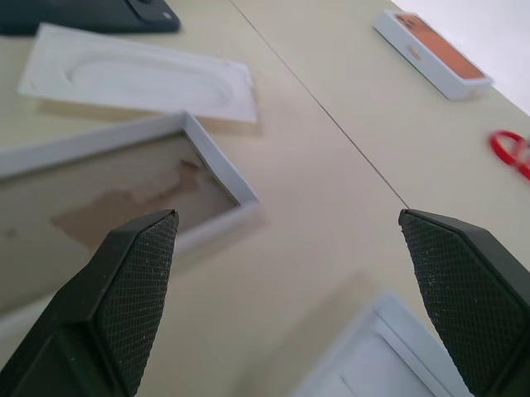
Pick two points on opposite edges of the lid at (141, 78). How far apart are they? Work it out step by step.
Physical size ~ 18.0 cm
Endpoints: (30, 58), (252, 98)
Size in the image = sqrt((252 - 30)**2 + (98 - 58)**2) = 226 px
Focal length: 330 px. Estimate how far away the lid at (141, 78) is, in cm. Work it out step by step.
Distance from the camera = focal length * physical size / size in the image = 330 * 18.0 / 226 = 26.3 cm
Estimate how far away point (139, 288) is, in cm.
7.2
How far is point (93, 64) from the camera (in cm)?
26.3
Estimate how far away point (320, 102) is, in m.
0.367
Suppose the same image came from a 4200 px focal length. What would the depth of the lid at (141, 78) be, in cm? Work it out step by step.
Distance from the camera = focal length * physical size / size in the image = 4200 * 18.0 / 226 = 334.5 cm
